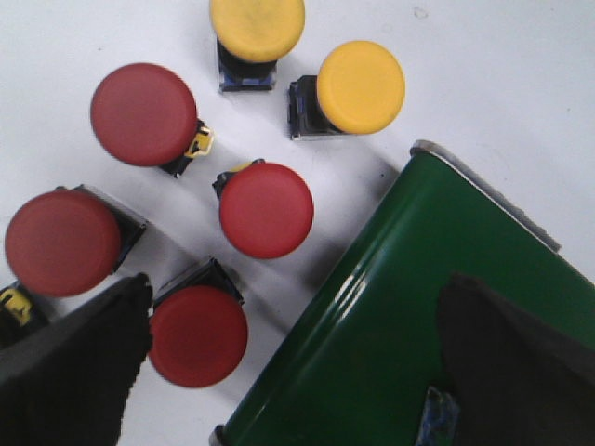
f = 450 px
Q1. I'd like to know the width of the yellow button located at x=360, y=84. I need it in centimeters. Reply in plain English.
A1. The physical width of the yellow button located at x=360, y=84 comes out to 3.7 centimeters.

Q2. Is the red button located at x=143, y=107's width under 2 centimeters? Return a boolean.
A2. False

Q3. Can you tell how far the yellow button located at x=360, y=84 is from the camera? I need it in centimeters. Reply in plain English.
A3. The depth of the yellow button located at x=360, y=84 is 18.9 centimeters.

